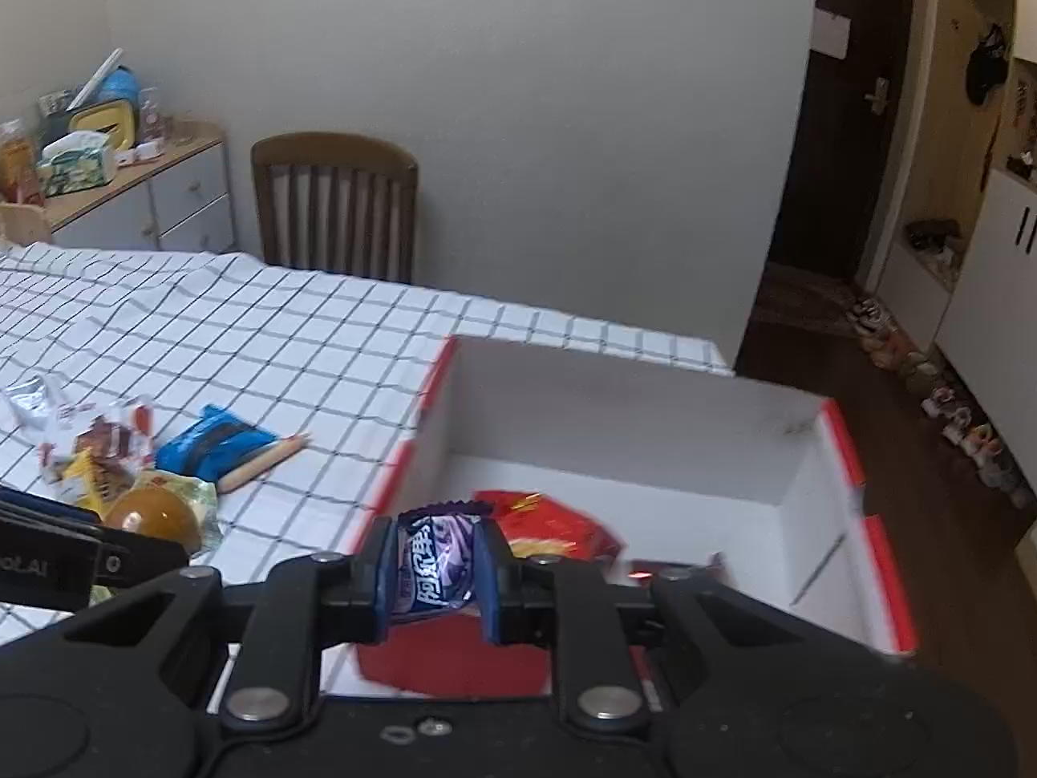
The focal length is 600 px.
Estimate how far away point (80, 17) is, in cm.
100.1
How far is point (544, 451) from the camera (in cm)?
42.4
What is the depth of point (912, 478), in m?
1.42
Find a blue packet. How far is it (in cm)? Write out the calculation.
Position in the image: (219, 441)
Edges: (197, 422), (230, 471)
Size in pixels = sqrt((230 - 197)^2 + (471 - 422)^2) = 59 px
True size: about 4.2 cm
Distance from the camera = focal length * true size / size in pixels = 600 * 4.2 / 59 = 42.7 cm
